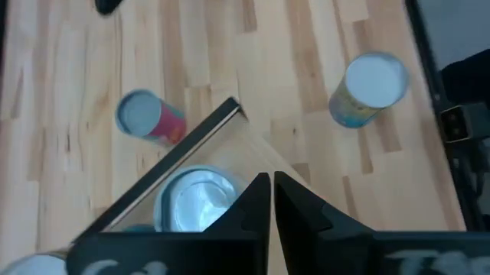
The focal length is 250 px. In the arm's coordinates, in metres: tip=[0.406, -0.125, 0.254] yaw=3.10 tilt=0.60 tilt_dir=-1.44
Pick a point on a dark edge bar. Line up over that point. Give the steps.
Dark edge bar: pixel (230, 104)
Where the gripper would land: (277, 196)
Gap right in the image ≈ -0.033 m
Gap up in the image ≈ 0.069 m
Image right, in the arm's axes = (cos(yaw), sin(yaw)) = (cos(3.10), sin(3.10)) = (-0.999, 0.042)
Image up, in the arm's axes = (-sin(yaw), cos(yaw)) = (-0.042, -0.999)
Move = gap right * image right + gap up * image up = -0.033 * (-0.999, 0.042) + 0.069 * (-0.042, -0.999) = (0.030, -0.070) m
Target = tip + move = (0.406, -0.125) + (0.030, -0.070) = (0.436, -0.195) m
Distance to move = sqrt(0.030^2 + (-0.070)^2) = 0.076 m
Lined up to begin with (within 0.02 m)? 0.076 >= 0.02, so no
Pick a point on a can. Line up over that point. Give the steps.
Can: pixel (373, 85)
Where the gripper would land: (277, 196)
Gap right in the image ≈ 0.111 m
Gap up in the image ≈ 0.117 m
Image right, in the arm's axes = (cos(yaw), sin(yaw)) = (cos(3.10), sin(3.10)) = (-0.999, 0.042)
Image up, in the arm's axes = (-sin(yaw), cos(yaw)) = (-0.042, -0.999)
Move = gap right * image right + gap up * image up = 0.111 * (-0.999, 0.042) + 0.117 * (-0.042, -0.999) = (-0.116, -0.112) m
Target = tip + move = (0.406, -0.125) + (-0.116, -0.112) = (0.290, -0.237) m
Distance to move = sqrt((-0.116)^2 + (-0.112)^2) = 0.161 m
Lined up to begin with (within 0.02 m)? 0.161 >= 0.02, so no
